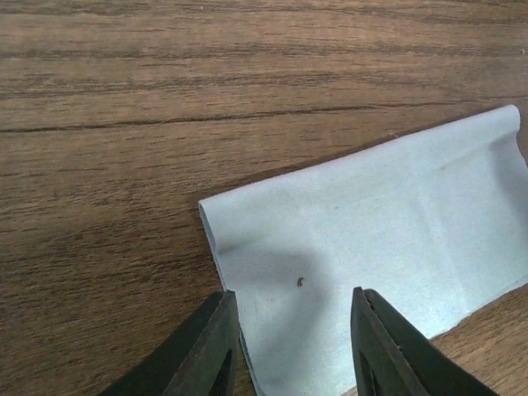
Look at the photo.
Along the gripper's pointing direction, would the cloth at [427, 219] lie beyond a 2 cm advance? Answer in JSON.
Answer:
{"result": true}
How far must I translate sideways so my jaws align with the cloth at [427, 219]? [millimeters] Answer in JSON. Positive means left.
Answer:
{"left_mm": -47}
